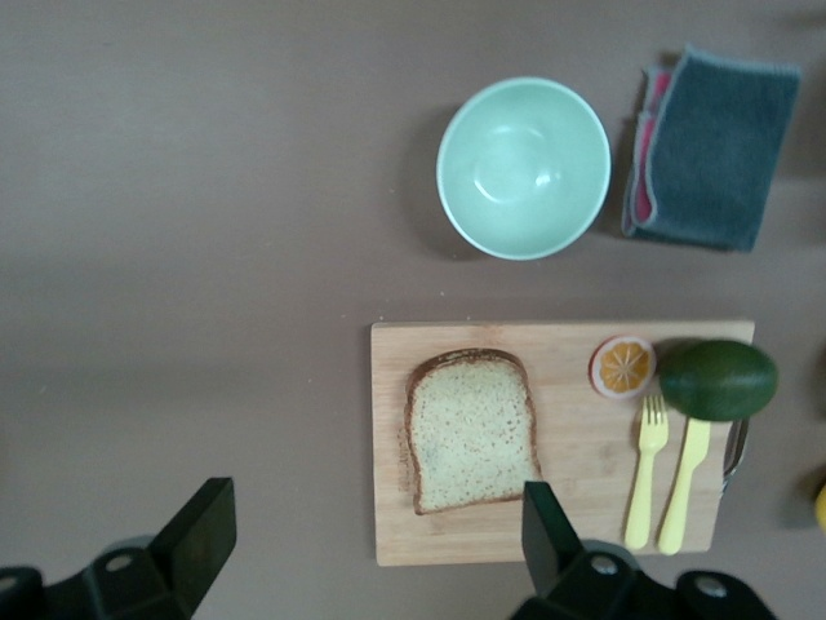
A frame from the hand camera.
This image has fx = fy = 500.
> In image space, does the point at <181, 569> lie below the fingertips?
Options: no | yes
yes
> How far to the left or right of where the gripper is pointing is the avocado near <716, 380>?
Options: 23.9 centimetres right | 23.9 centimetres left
23.9 centimetres right
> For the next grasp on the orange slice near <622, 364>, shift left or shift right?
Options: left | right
right
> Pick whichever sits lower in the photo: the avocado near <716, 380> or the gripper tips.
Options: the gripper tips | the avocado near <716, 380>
the gripper tips
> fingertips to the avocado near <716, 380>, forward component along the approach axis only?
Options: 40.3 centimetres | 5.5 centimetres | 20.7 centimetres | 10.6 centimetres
20.7 centimetres
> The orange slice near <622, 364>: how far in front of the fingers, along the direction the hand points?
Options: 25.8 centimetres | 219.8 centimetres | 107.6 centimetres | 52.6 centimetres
25.8 centimetres
